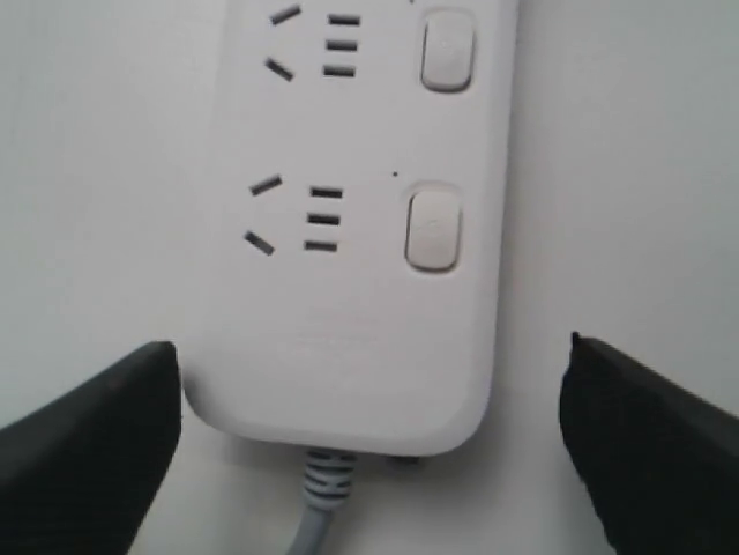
What is the depth value of the strip at pixel (348,301)? [inches] Tell me briefly.
Close to 5.0 inches.
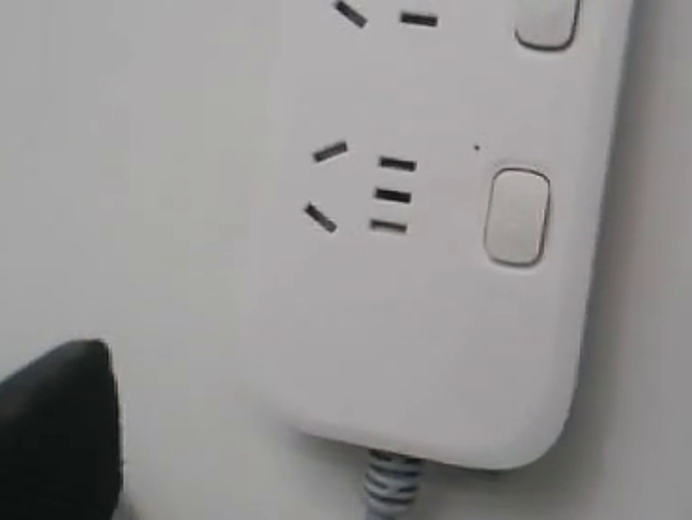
What is the depth value of the strip at pixel (447,165)? [inches] Tell me briefly.
Close to 7.0 inches.
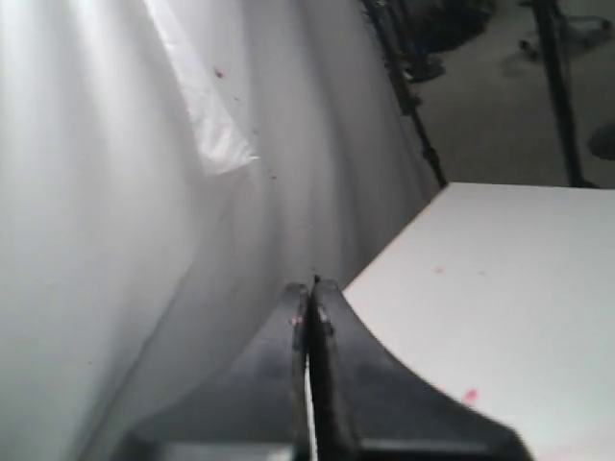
What is the depth value of the surface at (226,58)? [inches] Tell me briefly.
Close to 37.6 inches.
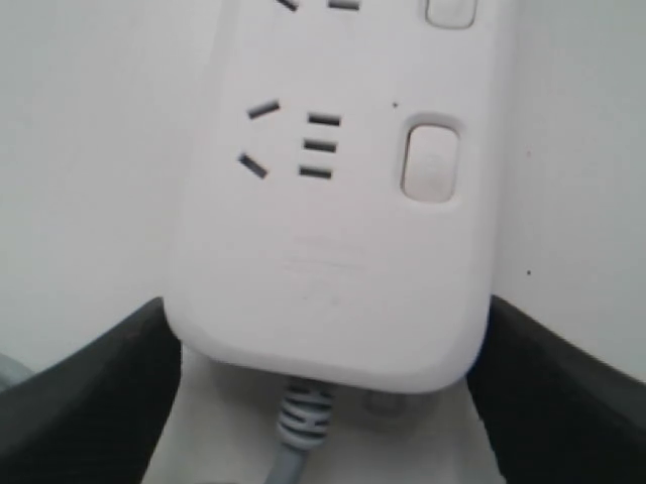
What is the depth value of the power strip at pixel (333,251)? [inches] Tell me briefly.
Close to 3.9 inches.
